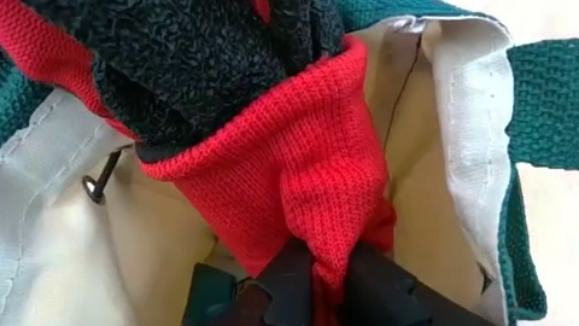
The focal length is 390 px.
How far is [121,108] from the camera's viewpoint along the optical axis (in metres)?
0.092

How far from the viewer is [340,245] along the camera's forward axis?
0.294 feet

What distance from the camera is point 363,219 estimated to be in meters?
0.097

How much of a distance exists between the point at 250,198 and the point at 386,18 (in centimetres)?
5.9

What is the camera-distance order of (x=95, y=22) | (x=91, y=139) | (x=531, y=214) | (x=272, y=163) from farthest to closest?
(x=531, y=214) → (x=91, y=139) → (x=272, y=163) → (x=95, y=22)

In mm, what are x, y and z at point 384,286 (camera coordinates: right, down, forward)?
(18, 23, 72)

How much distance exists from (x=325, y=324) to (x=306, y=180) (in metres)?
0.035

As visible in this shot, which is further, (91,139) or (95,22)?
(91,139)

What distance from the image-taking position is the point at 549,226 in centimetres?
19.7

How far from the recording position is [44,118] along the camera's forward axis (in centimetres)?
11.5

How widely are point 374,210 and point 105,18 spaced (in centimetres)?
7.5

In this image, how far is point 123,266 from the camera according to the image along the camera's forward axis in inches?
5.76

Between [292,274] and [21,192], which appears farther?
[21,192]

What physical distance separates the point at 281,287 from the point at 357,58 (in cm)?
5.6

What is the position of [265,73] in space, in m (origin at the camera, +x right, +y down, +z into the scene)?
(-0.005, -0.021, 0.092)

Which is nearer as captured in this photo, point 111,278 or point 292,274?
point 292,274

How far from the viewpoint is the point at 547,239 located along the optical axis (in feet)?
0.640

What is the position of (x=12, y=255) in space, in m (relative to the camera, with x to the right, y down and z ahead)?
(-0.083, 0.028, 0.114)

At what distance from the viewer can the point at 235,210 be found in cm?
10.5

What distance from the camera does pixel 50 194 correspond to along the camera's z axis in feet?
0.402

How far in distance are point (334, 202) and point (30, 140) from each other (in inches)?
3.62

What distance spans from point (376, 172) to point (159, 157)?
0.055 meters

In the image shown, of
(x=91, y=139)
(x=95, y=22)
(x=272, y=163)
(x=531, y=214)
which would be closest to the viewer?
(x=95, y=22)
